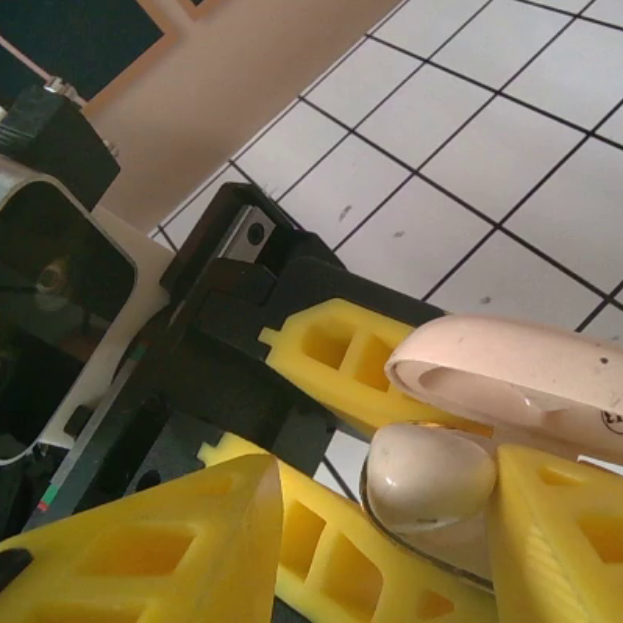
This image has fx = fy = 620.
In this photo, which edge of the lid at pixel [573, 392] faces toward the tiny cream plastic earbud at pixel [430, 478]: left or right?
left
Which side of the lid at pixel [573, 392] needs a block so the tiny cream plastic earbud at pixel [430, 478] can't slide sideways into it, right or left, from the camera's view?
left
